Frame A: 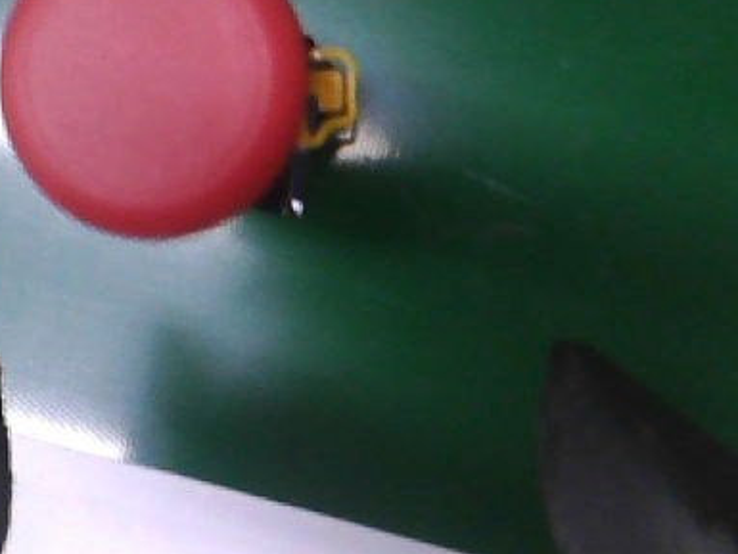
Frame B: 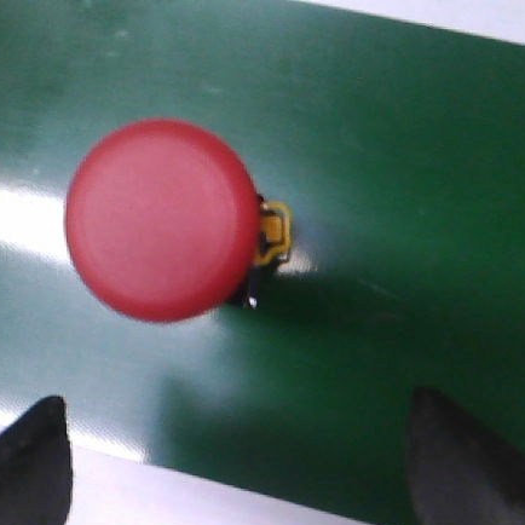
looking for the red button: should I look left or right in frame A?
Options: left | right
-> left
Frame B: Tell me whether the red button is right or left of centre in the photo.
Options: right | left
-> left
